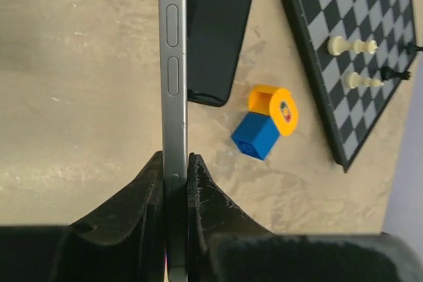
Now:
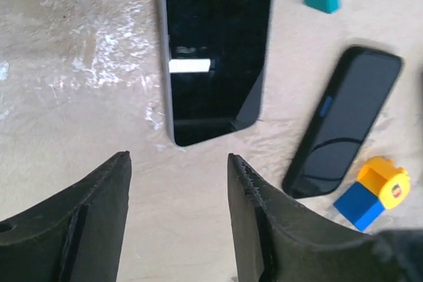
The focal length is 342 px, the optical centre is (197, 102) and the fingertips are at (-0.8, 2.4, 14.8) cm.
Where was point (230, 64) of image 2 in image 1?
out of view
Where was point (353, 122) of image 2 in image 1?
[225, 18]
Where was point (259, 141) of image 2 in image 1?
[132, 16]
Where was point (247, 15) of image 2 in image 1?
out of view
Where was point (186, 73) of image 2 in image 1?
out of view
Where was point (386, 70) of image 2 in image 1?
out of view
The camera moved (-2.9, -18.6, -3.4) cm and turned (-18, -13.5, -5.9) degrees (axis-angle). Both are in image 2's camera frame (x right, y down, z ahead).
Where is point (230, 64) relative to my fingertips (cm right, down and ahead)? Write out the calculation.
In image 1: out of view, so can't triangulate
Depth ≈ 21.7 cm
Right of the camera = (x - centre x) · depth / focal length = (230 - 197) · 21.7 / 342 = 2.1 cm
Down from the camera = (y - centre y) · depth / focal length = (64 - 102) · 21.7 / 342 = -2.4 cm
From the fingertips = (right, down, depth) - fingertips = (2.1, -2.4, 21.7) - (-0.8, 2.4, 14.8) = (2.9, -4.8, 6.9) cm
Is that point where the fingertips would close? no
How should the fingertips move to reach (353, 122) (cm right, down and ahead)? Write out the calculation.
In image 1: (225, 18)
Lens distortion: small
Corrected for the turn = (225, 18) rotated by (18, 13.5, 5.9) degrees = (337, -111)
Shift in y = -111 - 122 = -233 px
Pixels from centre = -111 - 102 = -213 px
Depth = (focal length · move down - pixels from centre · move ahead) / shift = (342 · (-18.6) - (-213) · (-3.4)) / (-233) = (-6361.2 - 724.2) / (-233) = -7085.4 / (-233) = 30.4 cm
Right of the camera ≈ 14.1 cm
Down from the camera ≈ 1.8 cm
From the fingertips = (right, down, depth) - fingertips = (14.1, 1.8, 30.4) - (-0.8, 2.4, 14.8) = (14.9, -0.6, 15.6) cm
Is that point where the fingertips would close? no
